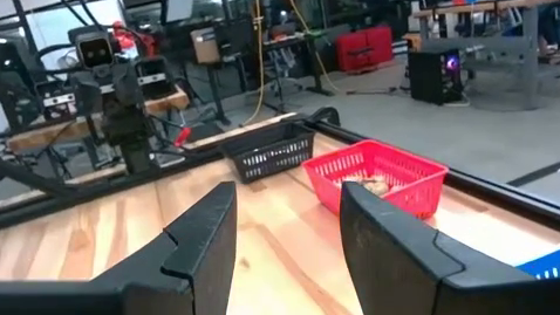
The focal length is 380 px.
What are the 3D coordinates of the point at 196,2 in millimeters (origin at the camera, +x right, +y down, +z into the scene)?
(-976, -1797, 4328)

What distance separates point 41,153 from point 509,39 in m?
3.142

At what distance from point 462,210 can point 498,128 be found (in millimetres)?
2651

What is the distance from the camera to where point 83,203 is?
0.697m

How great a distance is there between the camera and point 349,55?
5.153 metres

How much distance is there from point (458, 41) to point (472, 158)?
1371 mm

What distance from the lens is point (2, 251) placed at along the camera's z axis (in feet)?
1.876

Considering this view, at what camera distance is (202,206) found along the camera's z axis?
8.8cm

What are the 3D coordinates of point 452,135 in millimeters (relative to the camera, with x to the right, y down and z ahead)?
(1226, -161, 2782)

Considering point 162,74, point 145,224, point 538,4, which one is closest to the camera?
point 145,224

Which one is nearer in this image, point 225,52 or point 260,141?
point 260,141

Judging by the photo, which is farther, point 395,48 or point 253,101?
point 395,48

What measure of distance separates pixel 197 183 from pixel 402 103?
11.029 ft

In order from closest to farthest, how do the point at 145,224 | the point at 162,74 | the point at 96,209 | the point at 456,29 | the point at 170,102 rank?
1. the point at 145,224
2. the point at 162,74
3. the point at 96,209
4. the point at 170,102
5. the point at 456,29

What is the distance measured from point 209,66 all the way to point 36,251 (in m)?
3.512

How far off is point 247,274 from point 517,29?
343.2cm

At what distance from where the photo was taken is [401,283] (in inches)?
2.95

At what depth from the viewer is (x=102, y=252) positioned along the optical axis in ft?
1.682

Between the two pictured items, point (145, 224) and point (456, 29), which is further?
point (456, 29)

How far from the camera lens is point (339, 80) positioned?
5089 millimetres

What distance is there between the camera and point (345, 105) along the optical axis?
13.423 feet

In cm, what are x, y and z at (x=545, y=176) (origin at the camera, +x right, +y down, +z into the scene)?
(137.9, 9.6, 205.7)

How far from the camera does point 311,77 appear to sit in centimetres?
500.9
